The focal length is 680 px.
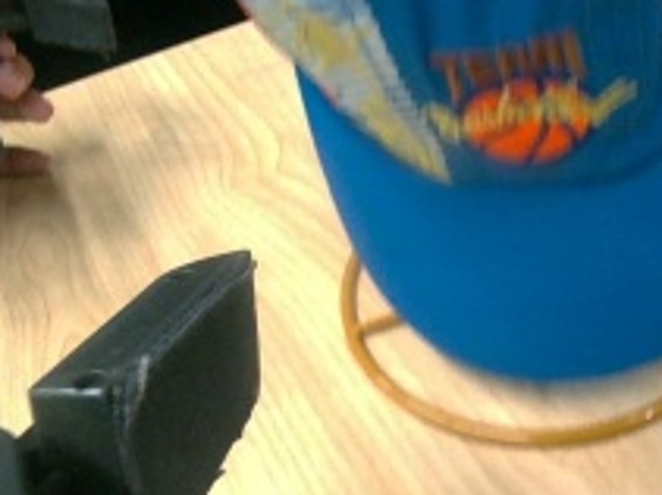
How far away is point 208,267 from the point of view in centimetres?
9.4

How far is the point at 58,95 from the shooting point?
19.43 inches

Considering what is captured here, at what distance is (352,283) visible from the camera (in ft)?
0.946

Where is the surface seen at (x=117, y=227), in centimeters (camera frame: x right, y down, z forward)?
(-10.3, -1.0, 36.1)

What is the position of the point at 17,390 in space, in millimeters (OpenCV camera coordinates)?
(-121, 57, 291)

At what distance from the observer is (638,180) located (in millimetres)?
176

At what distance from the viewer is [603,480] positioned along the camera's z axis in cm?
19.9

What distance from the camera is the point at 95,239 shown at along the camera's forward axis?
0.357m

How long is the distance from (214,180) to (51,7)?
109mm

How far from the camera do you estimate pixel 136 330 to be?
0.078m

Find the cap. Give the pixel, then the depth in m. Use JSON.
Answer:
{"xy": [572, 123], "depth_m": 0.157}

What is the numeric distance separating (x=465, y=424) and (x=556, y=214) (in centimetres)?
8.0

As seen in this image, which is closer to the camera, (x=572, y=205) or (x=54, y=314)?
(x=572, y=205)

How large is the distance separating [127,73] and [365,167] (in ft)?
1.124

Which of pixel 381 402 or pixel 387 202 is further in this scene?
pixel 381 402

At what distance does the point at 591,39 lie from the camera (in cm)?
13.9

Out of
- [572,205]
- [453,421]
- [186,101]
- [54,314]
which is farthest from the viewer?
[186,101]

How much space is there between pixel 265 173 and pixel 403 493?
0.668ft
